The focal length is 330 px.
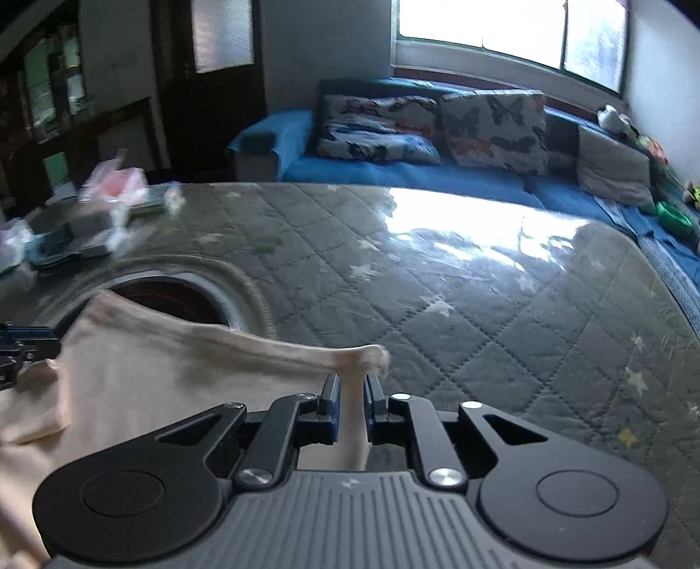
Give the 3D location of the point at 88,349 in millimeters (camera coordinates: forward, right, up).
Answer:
(213, -230, -41)

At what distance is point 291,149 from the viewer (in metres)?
1.304

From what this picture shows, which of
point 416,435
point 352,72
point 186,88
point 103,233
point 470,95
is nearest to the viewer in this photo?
point 416,435

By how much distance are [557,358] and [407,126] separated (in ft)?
5.401

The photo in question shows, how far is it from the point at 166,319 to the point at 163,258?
10.6 cm

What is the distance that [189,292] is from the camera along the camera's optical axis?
0.890ft

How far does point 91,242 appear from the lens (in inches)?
12.29

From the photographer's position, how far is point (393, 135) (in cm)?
146.4

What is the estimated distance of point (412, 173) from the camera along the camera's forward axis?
1.335 metres

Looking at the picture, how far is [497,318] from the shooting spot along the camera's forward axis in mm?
246

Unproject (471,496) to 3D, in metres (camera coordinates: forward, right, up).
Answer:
(0.050, 0.023, -0.036)

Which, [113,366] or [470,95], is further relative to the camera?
[470,95]

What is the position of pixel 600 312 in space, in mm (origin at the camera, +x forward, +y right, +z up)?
(249, 243, -9)

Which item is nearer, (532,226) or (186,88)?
(532,226)

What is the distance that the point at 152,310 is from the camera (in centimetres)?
25.5

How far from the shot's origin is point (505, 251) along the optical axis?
1.037 ft

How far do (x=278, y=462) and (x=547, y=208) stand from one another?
4.897ft

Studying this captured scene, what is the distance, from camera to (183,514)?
4.2cm

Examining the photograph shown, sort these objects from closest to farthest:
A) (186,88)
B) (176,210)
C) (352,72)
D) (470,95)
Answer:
(176,210)
(470,95)
(352,72)
(186,88)

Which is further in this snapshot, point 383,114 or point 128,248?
point 383,114

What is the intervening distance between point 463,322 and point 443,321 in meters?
0.016

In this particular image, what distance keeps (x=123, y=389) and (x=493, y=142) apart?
1831 mm

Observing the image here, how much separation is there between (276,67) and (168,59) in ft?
3.115
